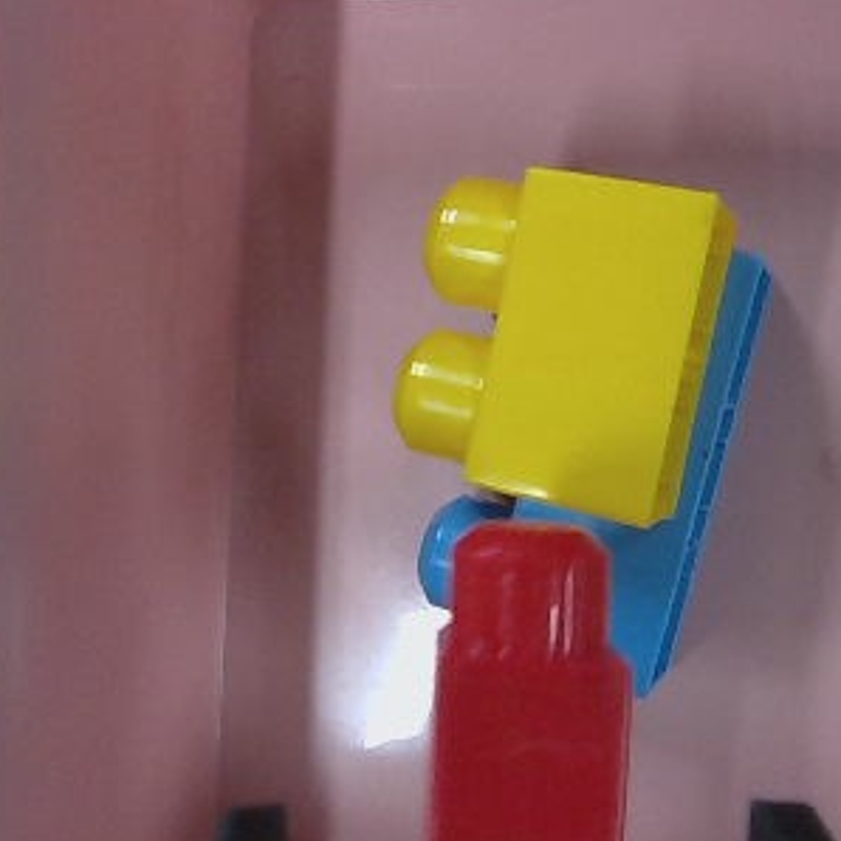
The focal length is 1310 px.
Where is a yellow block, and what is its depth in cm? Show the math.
Position in the image: (565, 407)
Edges: (524, 495), (594, 175)
Size in pixels = √((594 − 524)² + (495 − 175)²) = 328 px
Actual size ≈ 6.2 cm
Distance = focal length × actual size ÷ size in pixels = 1310 × 6.2 ÷ 328 = 24.8 cm
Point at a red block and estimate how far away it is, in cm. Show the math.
Position in the image: (534, 684)
Edges: (435, 699), (626, 710)
Size in pixels = √((626 − 435)² + (710 − 699)²) = 191 px
Actual size ≈ 3.1 cm
Distance = focal length × actual size ÷ size in pixels = 1310 × 3.1 ÷ 191 = 21.3 cm
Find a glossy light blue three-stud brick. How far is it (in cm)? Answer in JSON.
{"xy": [653, 557], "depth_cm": 27.1}
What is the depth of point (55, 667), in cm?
27.1
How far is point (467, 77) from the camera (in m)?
0.322
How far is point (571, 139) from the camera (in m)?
0.314
